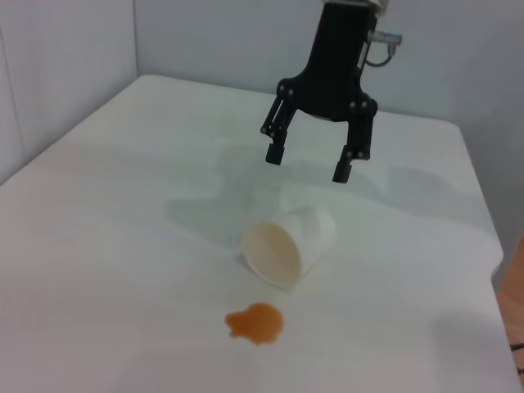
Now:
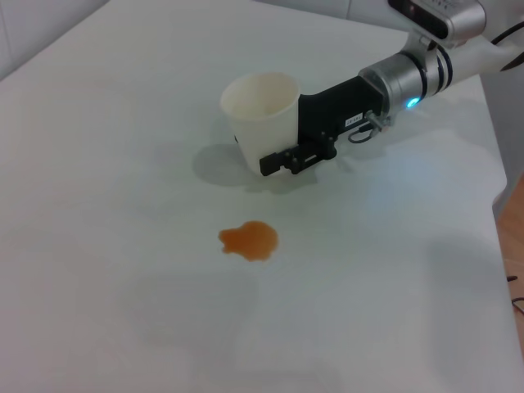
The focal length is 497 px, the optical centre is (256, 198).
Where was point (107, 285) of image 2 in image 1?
[117, 376]
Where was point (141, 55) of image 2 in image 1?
[145, 144]
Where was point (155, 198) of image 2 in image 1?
[162, 284]
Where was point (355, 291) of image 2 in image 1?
[362, 371]
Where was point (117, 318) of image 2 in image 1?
out of view
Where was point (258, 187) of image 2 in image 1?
[261, 269]
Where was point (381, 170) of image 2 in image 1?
[379, 247]
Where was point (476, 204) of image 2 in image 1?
[473, 277]
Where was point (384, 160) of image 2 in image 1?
[381, 236]
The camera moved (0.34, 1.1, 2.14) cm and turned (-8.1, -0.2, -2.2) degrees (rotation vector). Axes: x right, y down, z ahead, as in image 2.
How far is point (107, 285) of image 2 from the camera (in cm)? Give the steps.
Same point in image 1: (117, 376)
Lens distortion: small
Corrected for the turn = (117, 376) rotated by (8.1, 0.2, 2.2) degrees = (119, 295)
Disparity in x = 119 - 107 = 12 px
Pixels from centre = 119 - 256 = -137 px
Depth = (focal length * move right - pixels from centre * move ahead) / disparity = (497 * 0.34 - (-137) * 2.14) / 12 = (168.98 - (-293.18)) / 12 = 462.16 / 12 = 38.5 cm
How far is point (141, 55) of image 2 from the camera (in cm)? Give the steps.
Same point in image 1: (145, 144)
Lens distortion: small
Corrected for the turn = (145, 144) rotated by (8.1, 0.2, 2.2) degrees = (147, 67)
Disparity in y = 67 - 55 = 12 px
Pixels from centre = 67 - 198 = -131 px
Depth = (focal length * move down - pixels from centre * move ahead) / disparity = (497 * 1.1 - (-131) * 2.14) / 12 = (546.7 - (-280.34)) / 12 = 827.04 / 12 = 68.9 cm
